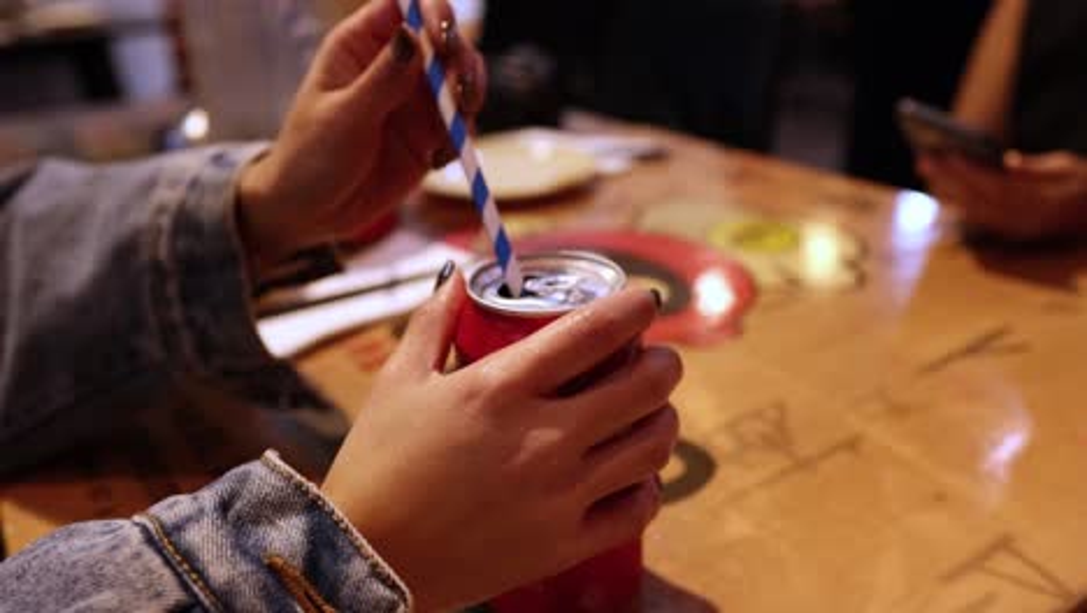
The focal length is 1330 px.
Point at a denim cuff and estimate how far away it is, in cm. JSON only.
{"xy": [214, 279], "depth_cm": 76.6}
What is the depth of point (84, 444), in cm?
76.3
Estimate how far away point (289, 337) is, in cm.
85.5
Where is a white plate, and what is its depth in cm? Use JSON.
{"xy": [519, 168], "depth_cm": 113.5}
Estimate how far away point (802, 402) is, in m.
0.77
